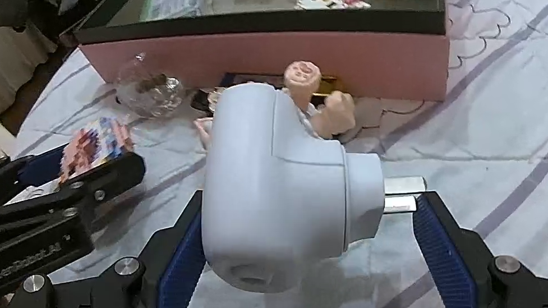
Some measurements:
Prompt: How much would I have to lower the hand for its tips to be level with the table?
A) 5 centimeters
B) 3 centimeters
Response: B

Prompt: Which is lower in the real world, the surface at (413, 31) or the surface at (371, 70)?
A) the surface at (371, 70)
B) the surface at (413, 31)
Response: A

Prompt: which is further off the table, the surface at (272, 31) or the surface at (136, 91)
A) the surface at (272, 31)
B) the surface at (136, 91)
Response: A

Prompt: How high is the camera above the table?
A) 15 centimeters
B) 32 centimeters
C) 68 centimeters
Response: A

